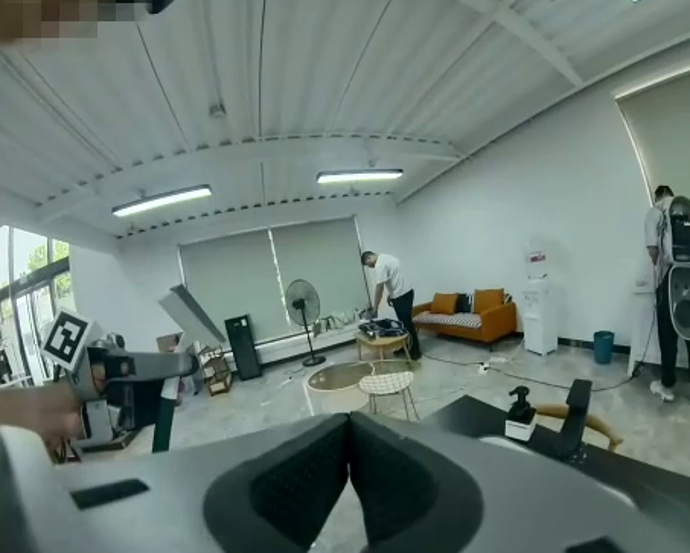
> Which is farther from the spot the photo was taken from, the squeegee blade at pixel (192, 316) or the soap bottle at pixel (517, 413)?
The soap bottle.
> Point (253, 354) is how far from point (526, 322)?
3.78 meters.
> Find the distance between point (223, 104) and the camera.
1.55 meters.
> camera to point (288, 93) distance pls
1.65 meters.
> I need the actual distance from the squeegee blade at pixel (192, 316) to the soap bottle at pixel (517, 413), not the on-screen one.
0.67 meters.
